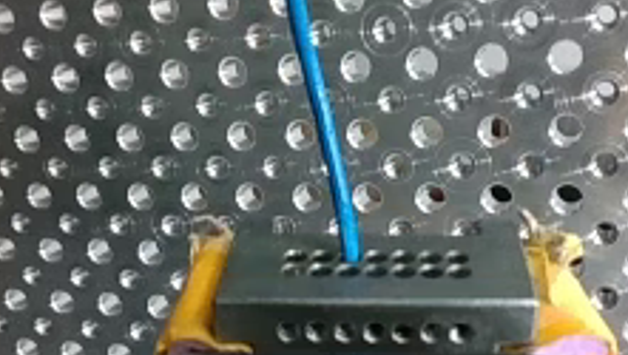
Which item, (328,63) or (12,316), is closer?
(328,63)

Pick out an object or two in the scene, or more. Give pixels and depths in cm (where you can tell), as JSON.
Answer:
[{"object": "blue cable", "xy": [322, 78]}, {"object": "grey connector", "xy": [370, 279], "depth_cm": 11.6}]

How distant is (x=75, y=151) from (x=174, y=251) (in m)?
0.047

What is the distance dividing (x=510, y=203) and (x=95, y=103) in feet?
0.459

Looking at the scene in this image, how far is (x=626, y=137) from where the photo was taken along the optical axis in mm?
229

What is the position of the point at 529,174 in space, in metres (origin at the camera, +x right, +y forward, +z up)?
(0.062, 0.241, 0.001)

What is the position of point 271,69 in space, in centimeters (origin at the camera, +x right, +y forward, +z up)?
(-1.3, 26.1, 3.2)

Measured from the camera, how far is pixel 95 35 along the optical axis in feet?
0.925

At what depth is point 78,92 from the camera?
0.290 metres

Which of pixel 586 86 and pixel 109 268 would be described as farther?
pixel 109 268

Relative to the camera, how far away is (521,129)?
0.781ft

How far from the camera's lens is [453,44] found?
239 mm

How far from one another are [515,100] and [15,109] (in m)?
0.169

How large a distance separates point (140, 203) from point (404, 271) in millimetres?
191

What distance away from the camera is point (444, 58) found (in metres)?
0.241

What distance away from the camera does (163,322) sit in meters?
0.301

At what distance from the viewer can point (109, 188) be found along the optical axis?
0.968 ft
